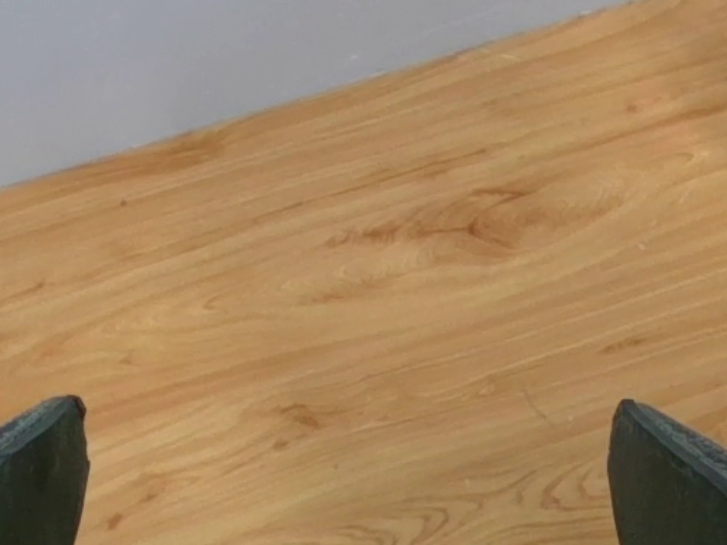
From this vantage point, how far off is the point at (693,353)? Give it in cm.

It's about 51.3 centimetres away.

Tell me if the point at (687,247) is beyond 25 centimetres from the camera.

yes

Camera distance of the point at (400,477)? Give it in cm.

48.8 centimetres or so.

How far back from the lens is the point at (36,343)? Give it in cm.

It's roughly 56.2 centimetres from the lens.

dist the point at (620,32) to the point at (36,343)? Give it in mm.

About 446 millimetres.

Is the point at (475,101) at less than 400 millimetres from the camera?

no

